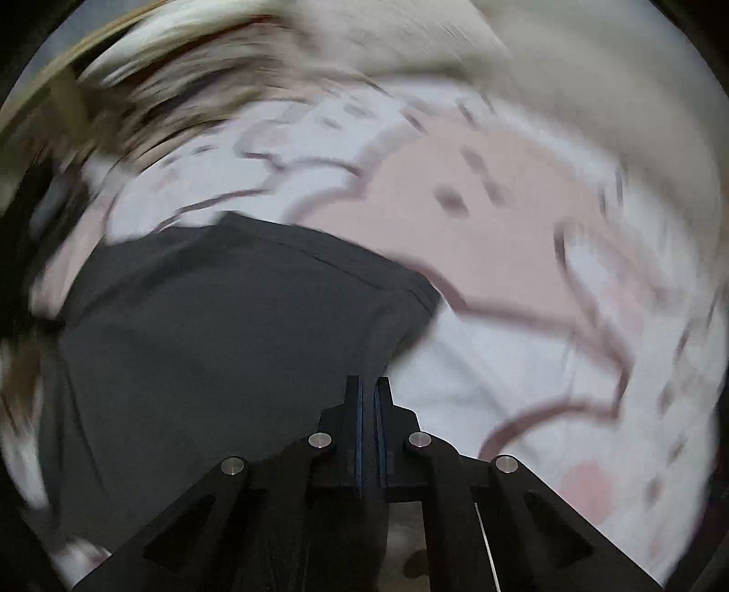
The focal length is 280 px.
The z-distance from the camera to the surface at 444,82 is 39 cm.
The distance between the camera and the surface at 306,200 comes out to 22 cm.
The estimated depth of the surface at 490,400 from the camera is 14 cm.
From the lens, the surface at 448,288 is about 18 cm away.
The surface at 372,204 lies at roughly 22 cm from the camera.
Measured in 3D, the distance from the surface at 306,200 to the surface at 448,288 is 14 cm.
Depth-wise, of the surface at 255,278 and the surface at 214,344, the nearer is the surface at 214,344.
